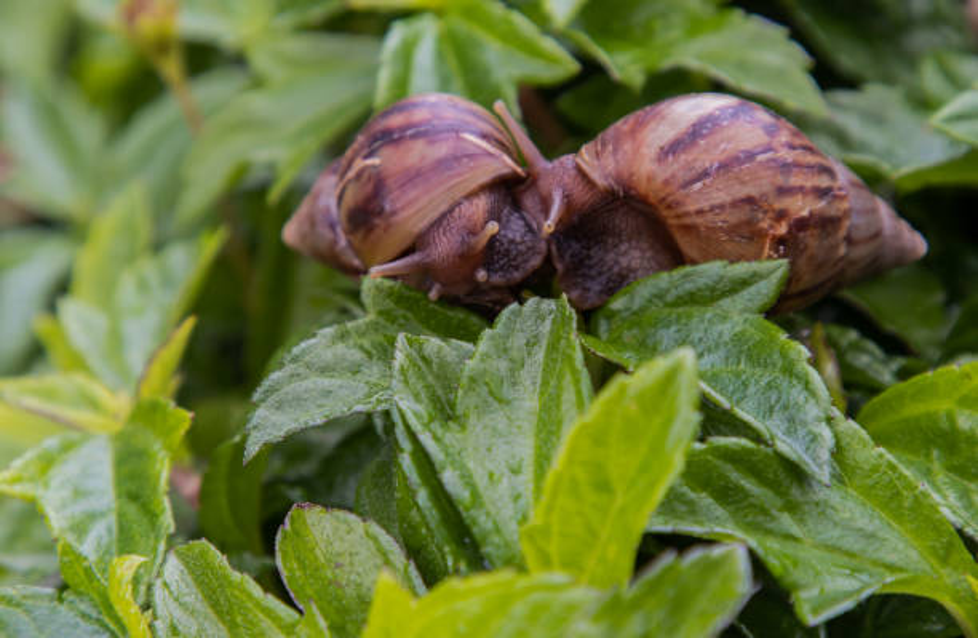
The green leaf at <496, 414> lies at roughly 25cm from the camera.
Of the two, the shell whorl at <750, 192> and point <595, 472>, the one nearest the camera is point <595, 472>.
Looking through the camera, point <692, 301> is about 27cm away.
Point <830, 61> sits 35cm from the camera.
